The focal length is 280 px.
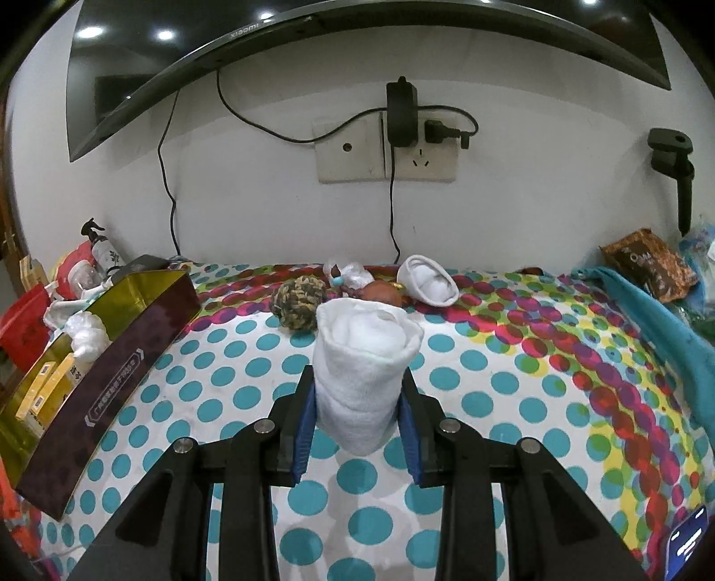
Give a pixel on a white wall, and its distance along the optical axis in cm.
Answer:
[268,215], 36.3 cm

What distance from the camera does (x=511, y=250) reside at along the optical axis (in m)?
0.317

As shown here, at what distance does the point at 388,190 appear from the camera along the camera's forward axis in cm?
31.3

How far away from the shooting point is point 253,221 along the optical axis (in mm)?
373

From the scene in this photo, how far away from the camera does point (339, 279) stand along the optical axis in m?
0.257

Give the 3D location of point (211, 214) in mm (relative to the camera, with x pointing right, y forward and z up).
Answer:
(-231, 380, 143)

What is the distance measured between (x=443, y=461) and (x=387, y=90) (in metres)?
0.292

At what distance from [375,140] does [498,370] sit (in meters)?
0.271

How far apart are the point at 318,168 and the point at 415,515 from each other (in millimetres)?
355

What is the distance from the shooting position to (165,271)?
0.981ft

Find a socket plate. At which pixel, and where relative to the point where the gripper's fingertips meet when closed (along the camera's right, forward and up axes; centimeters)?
(387,154), offset (3.5, 15.4, 20.8)

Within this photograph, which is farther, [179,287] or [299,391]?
[179,287]

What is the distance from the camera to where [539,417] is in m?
0.154

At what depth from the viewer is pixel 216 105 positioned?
0.277m

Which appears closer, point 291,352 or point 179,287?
point 291,352

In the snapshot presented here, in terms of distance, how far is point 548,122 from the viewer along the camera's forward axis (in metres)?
0.212

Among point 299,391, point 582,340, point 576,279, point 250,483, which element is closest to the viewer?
point 250,483

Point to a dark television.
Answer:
(188,54)

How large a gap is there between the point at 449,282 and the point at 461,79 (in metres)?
0.237

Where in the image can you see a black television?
(148, 58)

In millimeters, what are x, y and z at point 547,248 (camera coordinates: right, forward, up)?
(259, 301, 74)
